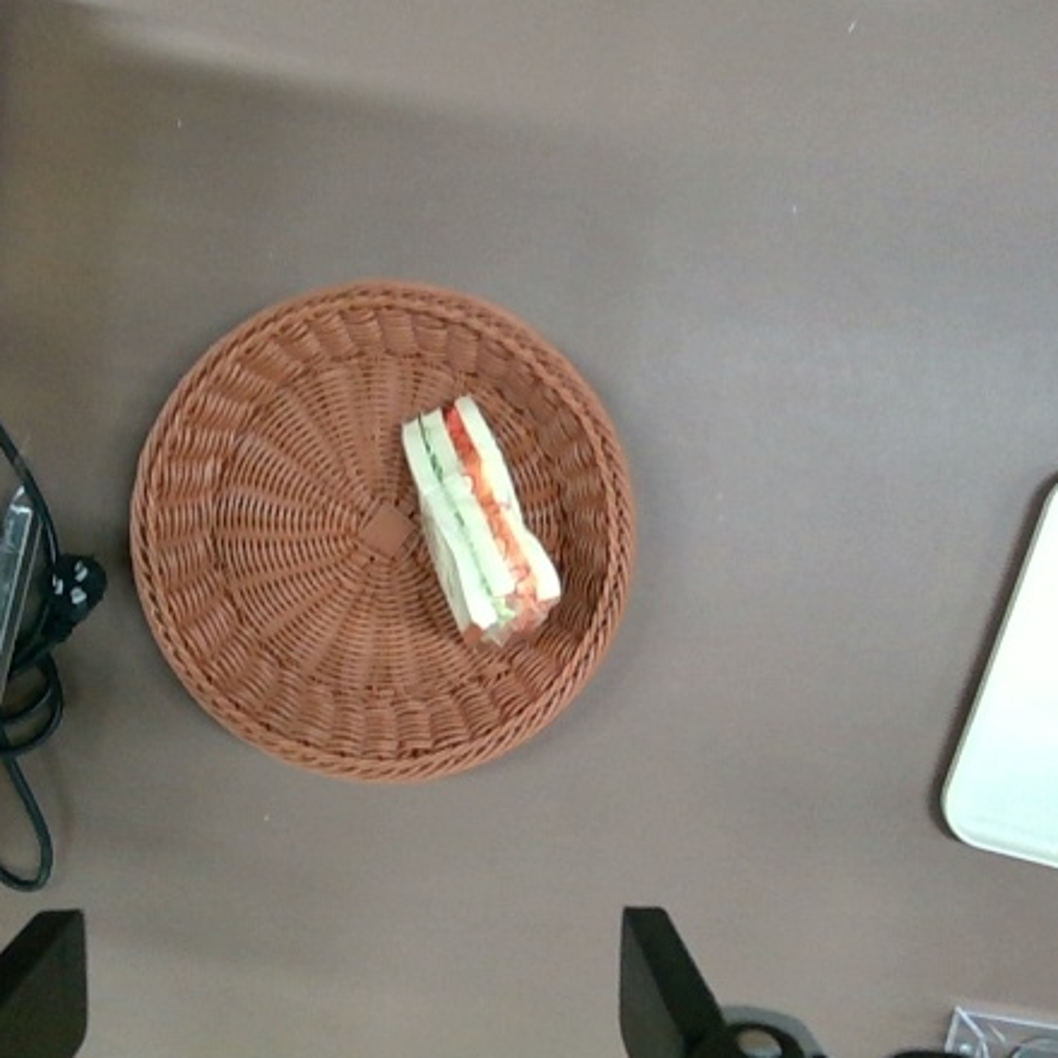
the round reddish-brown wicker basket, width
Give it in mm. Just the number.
288

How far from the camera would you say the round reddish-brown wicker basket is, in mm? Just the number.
570

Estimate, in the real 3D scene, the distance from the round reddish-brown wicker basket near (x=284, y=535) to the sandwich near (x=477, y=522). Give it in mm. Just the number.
126

